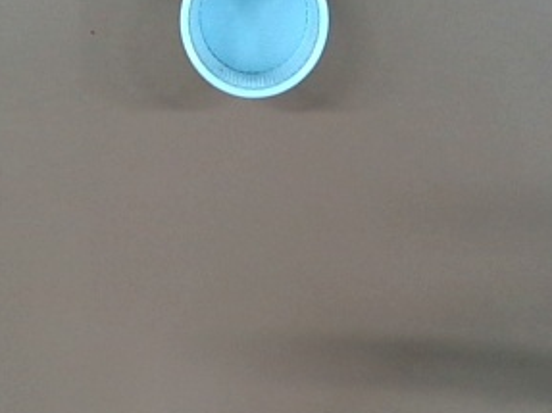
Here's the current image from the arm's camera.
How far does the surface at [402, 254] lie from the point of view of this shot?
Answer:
~0.611 m.
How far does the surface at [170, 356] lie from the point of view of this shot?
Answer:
~0.628 m.
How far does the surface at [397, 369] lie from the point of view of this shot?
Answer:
~0.640 m.
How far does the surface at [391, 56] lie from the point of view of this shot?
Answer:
~0.569 m.
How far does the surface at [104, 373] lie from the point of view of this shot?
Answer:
~0.629 m.
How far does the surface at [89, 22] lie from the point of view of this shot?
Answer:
~0.552 m.
